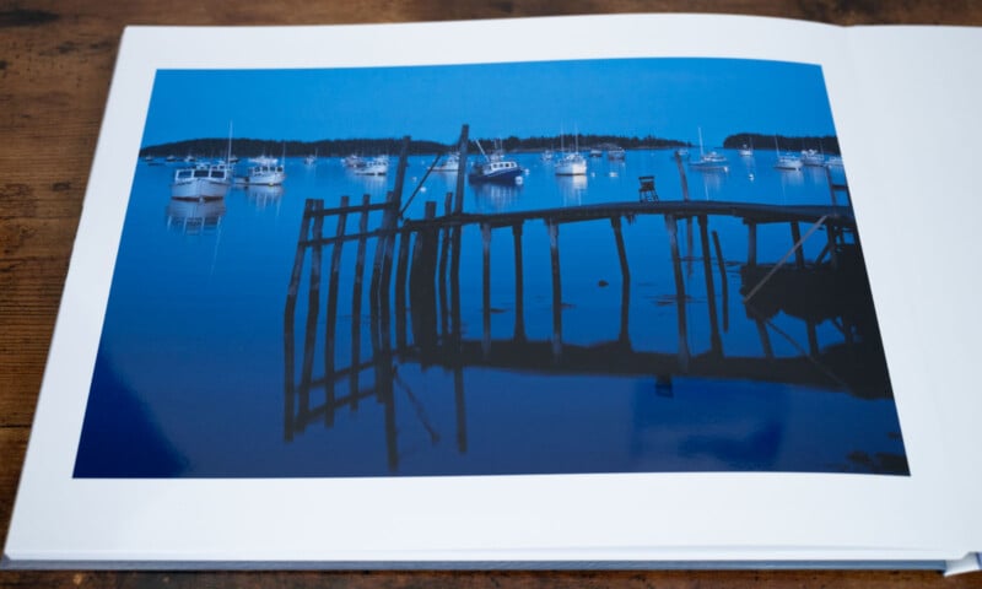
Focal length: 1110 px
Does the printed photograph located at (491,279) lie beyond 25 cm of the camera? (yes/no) Yes.
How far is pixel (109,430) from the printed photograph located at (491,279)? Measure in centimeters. 14.5 cm.
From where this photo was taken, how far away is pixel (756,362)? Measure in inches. 15.6 in.
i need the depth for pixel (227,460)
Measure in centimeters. 38.2 cm.
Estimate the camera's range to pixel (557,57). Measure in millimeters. 459 mm.
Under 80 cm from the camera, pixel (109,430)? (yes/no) Yes.
